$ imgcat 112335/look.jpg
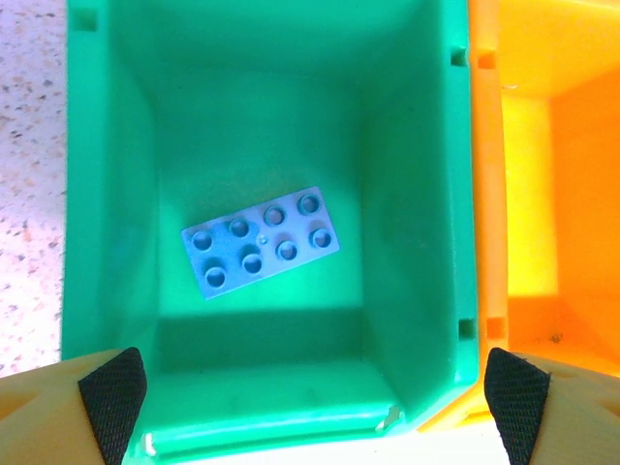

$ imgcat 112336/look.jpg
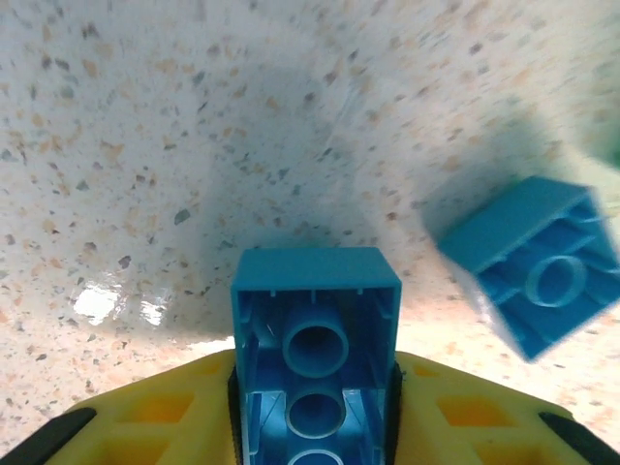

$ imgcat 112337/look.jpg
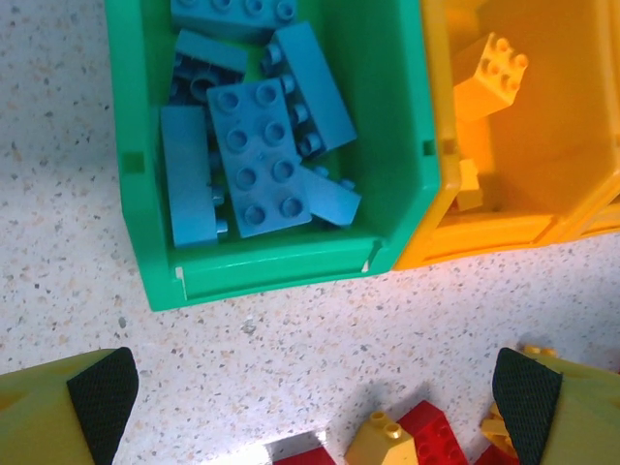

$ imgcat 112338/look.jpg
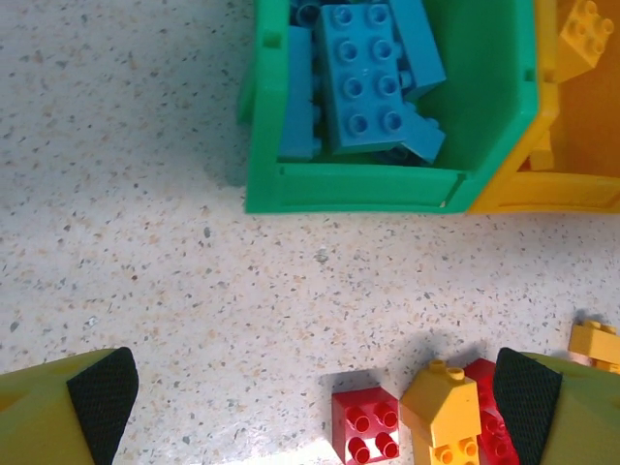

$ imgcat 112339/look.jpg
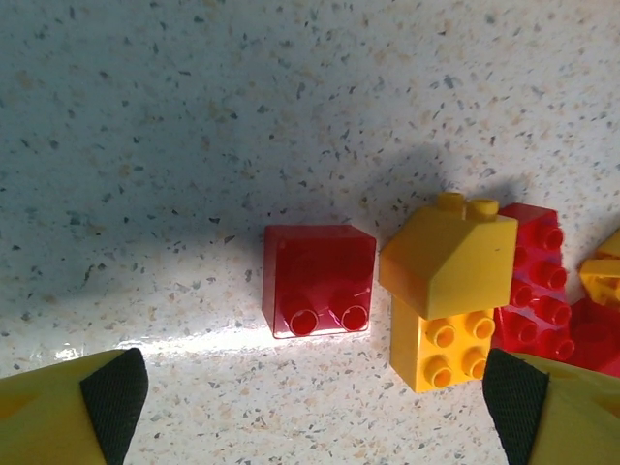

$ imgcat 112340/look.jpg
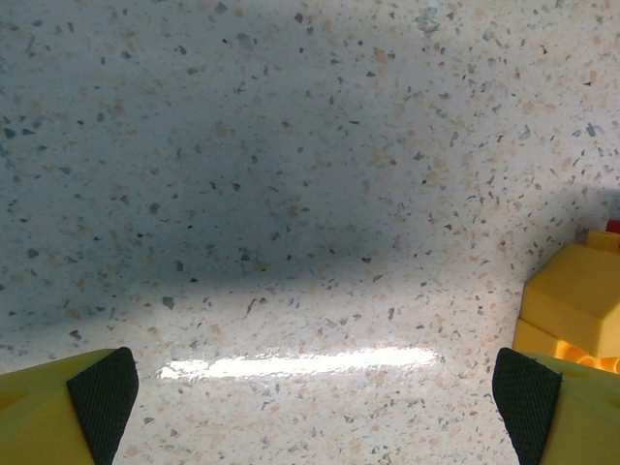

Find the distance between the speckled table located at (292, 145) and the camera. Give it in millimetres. 113 mm
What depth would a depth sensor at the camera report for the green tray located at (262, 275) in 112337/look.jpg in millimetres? 172 mm
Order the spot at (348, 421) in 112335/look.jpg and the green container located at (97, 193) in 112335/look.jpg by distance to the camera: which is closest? the green container located at (97, 193) in 112335/look.jpg
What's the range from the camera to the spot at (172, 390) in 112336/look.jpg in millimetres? 69 mm
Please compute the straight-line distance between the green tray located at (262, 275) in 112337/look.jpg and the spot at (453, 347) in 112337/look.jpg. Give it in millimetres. 155 mm
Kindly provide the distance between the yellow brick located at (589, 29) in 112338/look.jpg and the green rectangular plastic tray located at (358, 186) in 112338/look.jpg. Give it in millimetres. 182 mm
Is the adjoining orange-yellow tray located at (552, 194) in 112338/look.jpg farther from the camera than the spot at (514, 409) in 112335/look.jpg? yes
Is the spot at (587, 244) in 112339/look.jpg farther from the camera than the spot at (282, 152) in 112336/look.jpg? yes
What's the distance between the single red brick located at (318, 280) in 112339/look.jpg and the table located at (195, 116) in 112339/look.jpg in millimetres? 61 mm
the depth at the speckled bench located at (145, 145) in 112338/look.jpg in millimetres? 189 mm
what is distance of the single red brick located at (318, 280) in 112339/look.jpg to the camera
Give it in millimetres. 113 mm
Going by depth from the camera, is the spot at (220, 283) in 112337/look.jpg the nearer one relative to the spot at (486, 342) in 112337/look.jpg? yes
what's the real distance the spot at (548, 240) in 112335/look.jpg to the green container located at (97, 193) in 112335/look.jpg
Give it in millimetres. 230 mm
